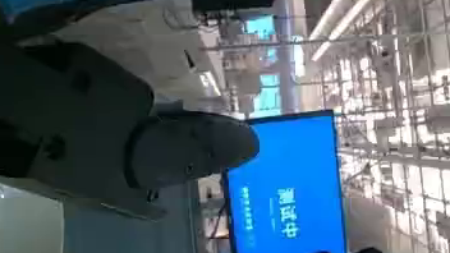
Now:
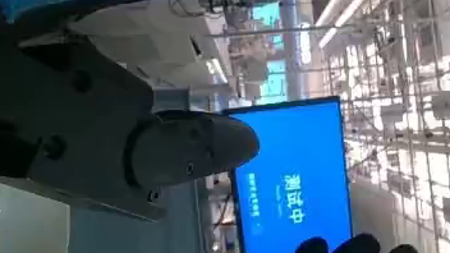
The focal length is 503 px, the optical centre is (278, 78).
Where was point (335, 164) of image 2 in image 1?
[329, 178]
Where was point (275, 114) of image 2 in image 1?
[269, 127]
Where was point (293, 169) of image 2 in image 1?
[287, 183]
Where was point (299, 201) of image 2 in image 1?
[293, 215]
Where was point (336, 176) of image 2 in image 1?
[330, 191]
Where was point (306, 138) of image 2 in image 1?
[300, 152]
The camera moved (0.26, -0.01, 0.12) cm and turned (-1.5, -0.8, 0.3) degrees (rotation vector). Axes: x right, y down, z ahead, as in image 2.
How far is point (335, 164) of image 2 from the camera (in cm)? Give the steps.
Same point in image 1: (329, 178)
Lens distortion: small
Without the rotation = (329, 178) rotated by (1.5, 0.8, -0.3) degrees = (336, 164)
Disparity in x = 336 - 335 = 1 px, too small to triangulate
Estimated depth ≈ 142.1 cm
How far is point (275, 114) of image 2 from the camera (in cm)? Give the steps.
Same point in image 1: (269, 127)
Lens distortion: small
Without the rotation = (269, 127) rotated by (1.5, 0.8, -0.3) degrees = (276, 114)
Disparity in x = 276 - 275 = 1 px, too small to triangulate
Estimated depth ≈ 141.8 cm
